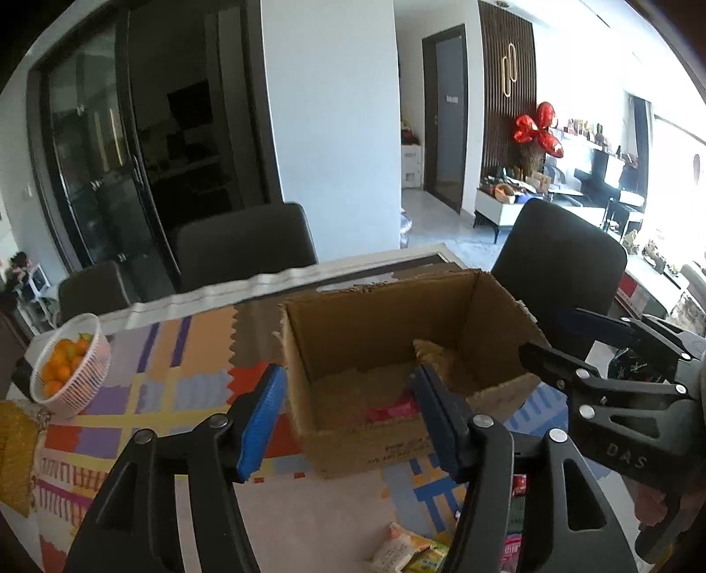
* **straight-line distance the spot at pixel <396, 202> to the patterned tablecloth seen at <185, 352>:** 124.9 centimetres.
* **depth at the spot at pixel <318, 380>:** 35.5 centimetres.
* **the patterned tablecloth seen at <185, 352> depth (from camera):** 41.7 centimetres.
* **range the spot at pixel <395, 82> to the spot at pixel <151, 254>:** 163.6 centimetres.
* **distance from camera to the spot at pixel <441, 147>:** 292.9 centimetres.
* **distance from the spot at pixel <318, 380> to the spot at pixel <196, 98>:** 347.6 centimetres.
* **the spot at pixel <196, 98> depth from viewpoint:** 211.3 centimetres.
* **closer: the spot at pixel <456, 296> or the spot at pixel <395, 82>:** The spot at pixel <456, 296>.
